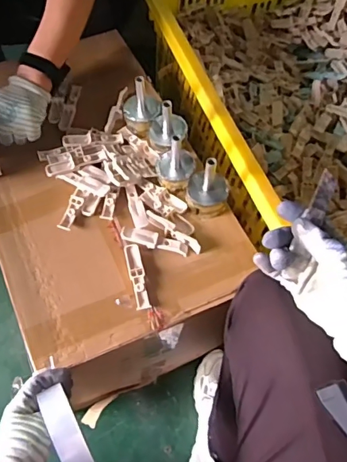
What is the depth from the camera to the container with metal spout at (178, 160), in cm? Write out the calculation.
Opposite edges: (177, 136), (173, 191)
Actual size parallel to the image plane ≈ 8.4 cm
Size in pixels = √((177 - 173)² + (191 - 136)²) = 55 px
Focal length ≈ 460 px
Distance = focal length × actual size / size in pixels = 460 × 8.4 / 55 = 70.3 cm
